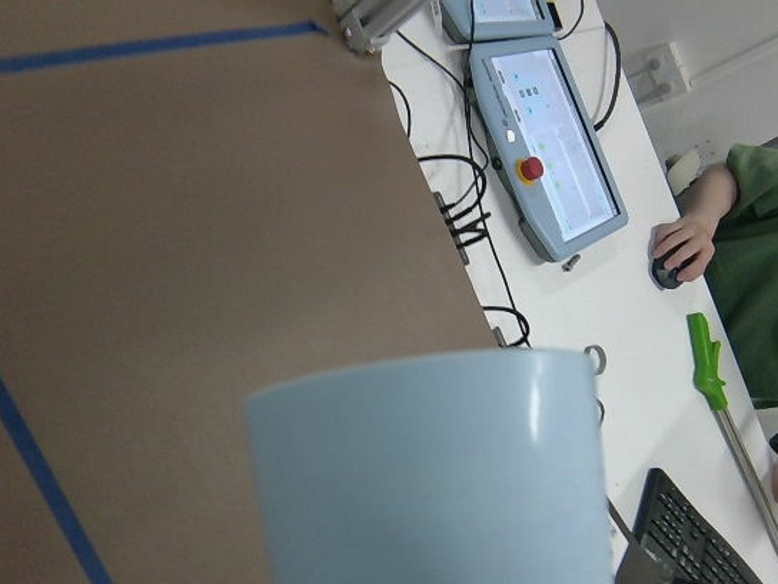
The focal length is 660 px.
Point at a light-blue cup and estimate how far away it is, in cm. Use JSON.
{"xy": [434, 507], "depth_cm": 9.7}
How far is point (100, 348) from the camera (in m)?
0.409
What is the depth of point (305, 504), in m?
0.104
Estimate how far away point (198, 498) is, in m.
0.430
